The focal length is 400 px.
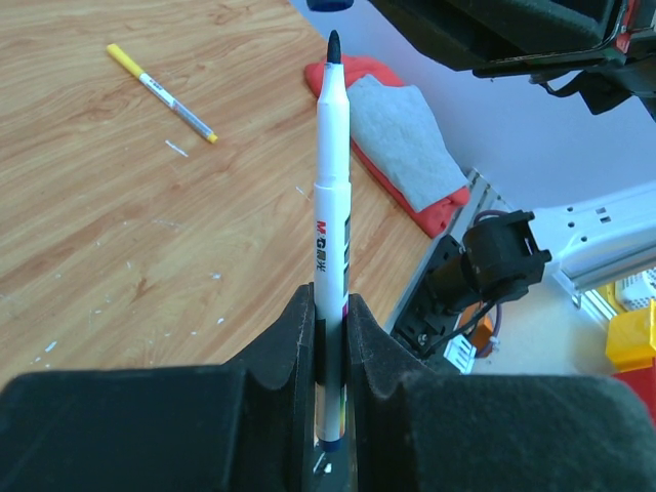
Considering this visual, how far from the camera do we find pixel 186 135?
16.71 inches

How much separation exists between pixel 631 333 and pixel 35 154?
875mm

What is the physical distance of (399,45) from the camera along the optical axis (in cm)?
66.2

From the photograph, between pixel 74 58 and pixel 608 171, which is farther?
pixel 608 171

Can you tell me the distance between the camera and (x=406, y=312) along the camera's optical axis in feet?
1.56

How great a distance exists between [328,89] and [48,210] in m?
0.32

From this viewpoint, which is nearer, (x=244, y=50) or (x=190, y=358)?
(x=190, y=358)

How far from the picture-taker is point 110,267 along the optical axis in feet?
1.07

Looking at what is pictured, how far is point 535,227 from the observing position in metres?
0.40

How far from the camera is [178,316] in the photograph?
1.111 feet

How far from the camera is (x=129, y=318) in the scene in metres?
0.32

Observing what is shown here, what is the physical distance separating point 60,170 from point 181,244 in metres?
0.12

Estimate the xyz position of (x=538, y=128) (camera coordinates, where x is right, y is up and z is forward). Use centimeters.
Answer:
(33.2, 19.7, 64.5)

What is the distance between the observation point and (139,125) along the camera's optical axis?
400mm

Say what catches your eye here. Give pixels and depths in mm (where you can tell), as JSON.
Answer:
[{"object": "dark blue pen cap", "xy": [328, 4]}, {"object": "white pen", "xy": [330, 185], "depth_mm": 101}, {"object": "yellow pen", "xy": [161, 92], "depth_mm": 422}]

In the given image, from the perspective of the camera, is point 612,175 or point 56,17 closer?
point 56,17

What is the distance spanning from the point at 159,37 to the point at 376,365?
51.8cm

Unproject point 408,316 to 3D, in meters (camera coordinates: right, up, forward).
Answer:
(0.087, -0.078, 0.473)
